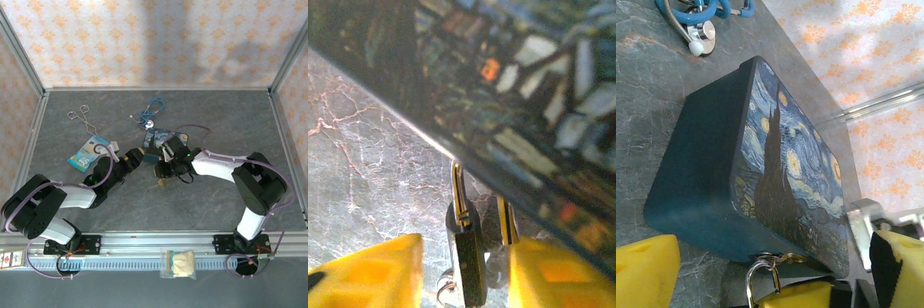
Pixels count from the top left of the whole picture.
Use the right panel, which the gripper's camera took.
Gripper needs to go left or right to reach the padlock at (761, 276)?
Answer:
left
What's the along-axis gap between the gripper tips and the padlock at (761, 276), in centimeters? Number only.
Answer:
10
